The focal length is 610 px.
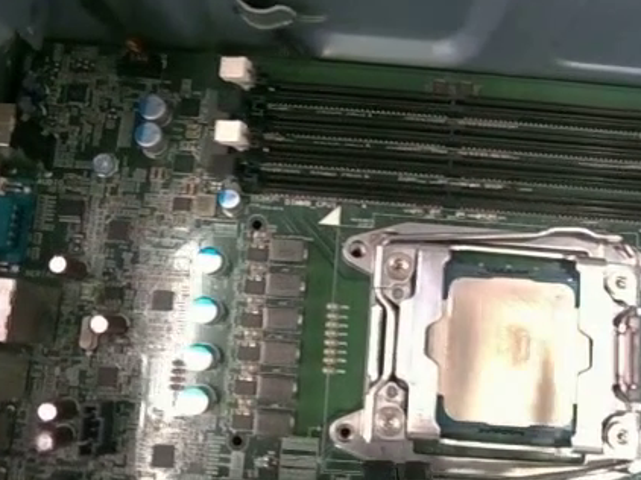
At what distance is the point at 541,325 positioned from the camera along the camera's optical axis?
6.93 inches

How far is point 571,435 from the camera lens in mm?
172

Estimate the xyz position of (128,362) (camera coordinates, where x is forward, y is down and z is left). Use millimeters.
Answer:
(185, 37, 58)

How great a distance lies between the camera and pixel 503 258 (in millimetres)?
184

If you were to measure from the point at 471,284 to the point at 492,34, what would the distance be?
76 mm

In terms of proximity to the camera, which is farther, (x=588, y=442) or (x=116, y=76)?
(x=116, y=76)

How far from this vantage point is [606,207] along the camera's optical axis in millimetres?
188

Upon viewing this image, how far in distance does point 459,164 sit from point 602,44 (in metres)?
0.056

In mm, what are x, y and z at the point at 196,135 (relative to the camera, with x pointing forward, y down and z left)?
(197, -33, 39)

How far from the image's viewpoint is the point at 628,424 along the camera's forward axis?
17.1 cm

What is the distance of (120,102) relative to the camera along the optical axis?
199 millimetres

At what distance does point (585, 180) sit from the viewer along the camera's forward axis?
18.9 centimetres

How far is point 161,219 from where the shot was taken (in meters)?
0.192

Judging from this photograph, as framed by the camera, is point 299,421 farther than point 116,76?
No

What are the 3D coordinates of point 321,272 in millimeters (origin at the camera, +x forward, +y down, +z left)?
(188, 10, 0)

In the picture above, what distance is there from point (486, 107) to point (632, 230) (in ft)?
0.202

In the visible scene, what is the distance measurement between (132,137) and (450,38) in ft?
0.348

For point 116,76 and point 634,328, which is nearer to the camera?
point 634,328

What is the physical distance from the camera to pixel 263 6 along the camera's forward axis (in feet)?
0.596

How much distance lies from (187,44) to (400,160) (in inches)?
3.15

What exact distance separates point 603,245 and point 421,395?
0.245 feet
